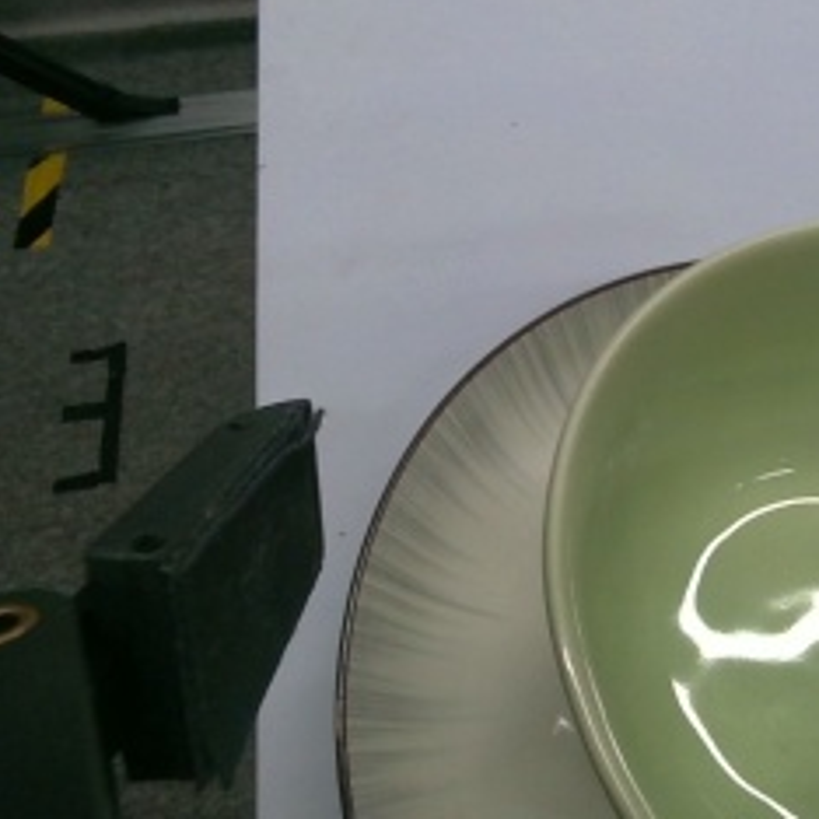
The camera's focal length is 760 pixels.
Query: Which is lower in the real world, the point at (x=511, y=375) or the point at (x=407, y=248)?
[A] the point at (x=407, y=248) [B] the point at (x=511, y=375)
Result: A
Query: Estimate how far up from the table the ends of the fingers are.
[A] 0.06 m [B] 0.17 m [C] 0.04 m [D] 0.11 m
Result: A
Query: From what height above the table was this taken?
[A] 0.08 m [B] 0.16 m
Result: B
